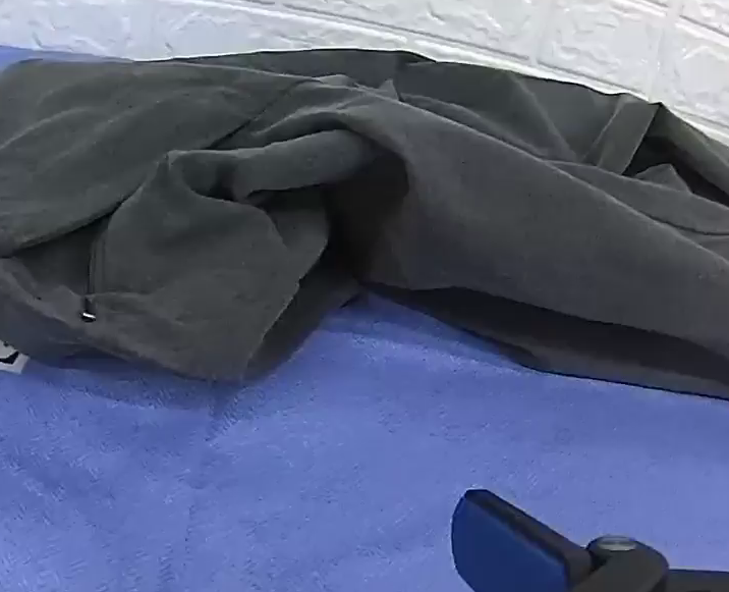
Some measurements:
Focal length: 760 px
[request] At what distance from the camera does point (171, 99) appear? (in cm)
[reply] Roughly 27.9 centimetres.
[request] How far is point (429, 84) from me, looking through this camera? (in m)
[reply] 0.470 metres, roughly.
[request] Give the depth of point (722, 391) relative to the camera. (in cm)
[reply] Depth: 33.1 centimetres.
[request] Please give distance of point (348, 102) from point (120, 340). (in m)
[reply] Roughly 0.119 metres.
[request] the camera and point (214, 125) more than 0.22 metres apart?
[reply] yes
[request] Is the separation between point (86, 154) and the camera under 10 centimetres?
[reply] no
